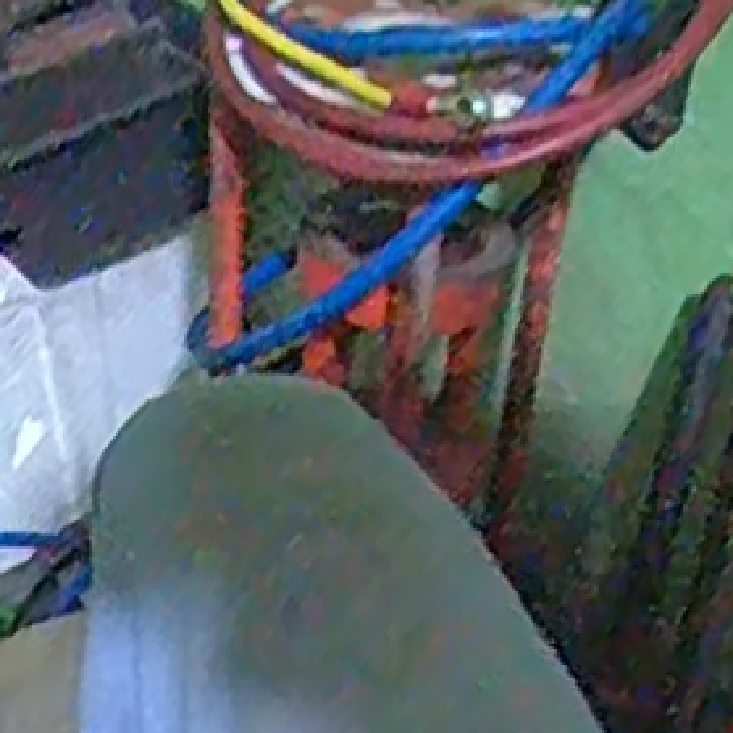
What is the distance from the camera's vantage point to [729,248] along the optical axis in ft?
2.83

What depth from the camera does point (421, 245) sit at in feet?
2.31

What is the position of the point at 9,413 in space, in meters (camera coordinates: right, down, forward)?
(-0.248, 0.033, 1.033)

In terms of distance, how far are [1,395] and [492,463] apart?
354 mm

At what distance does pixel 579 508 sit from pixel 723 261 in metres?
0.17

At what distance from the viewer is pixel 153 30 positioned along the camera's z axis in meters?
1.06

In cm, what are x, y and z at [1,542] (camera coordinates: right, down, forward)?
(-25.9, 12.5, 104.9)

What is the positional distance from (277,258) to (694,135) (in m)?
0.23

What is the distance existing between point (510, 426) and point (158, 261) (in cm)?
31.4

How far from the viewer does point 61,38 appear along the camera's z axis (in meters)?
1.10

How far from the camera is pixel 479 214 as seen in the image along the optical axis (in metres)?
0.80

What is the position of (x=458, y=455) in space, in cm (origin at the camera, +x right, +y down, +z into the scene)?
(5.4, 5.3, 89.1)

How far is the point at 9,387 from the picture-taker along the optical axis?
1025 mm

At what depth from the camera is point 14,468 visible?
41.46 inches

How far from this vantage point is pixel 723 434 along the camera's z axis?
34.81 inches

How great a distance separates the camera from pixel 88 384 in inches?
41.72
